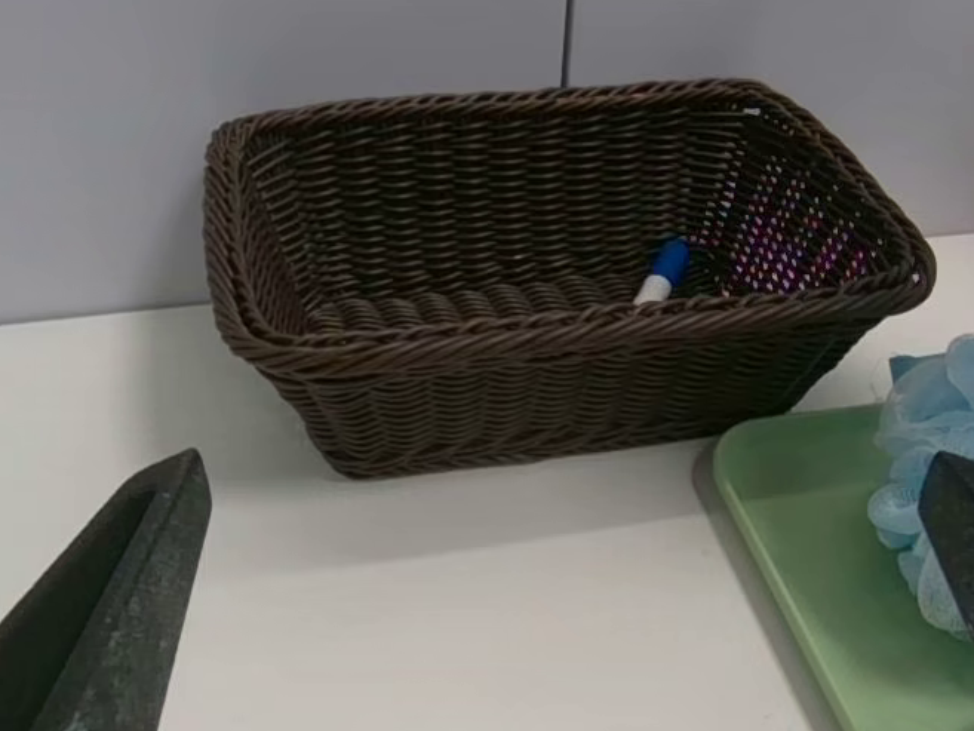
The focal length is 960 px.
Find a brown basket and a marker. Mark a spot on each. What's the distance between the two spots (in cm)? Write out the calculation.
Brown basket: pixel (438, 227), depth ≈ 51.5 cm
Marker: pixel (669, 264), depth ≈ 52.4 cm
Offset across the image ≈ 12.8 cm
Depth offset = 52.4 - 51.5 = 0.9 cm
Straight-line distance = √(offset across the image² + depth offset²) = √(12.8² + 0.9²) = 12.8 cm
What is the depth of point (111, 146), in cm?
47.3
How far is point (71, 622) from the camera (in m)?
0.089
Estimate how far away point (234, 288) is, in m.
0.373
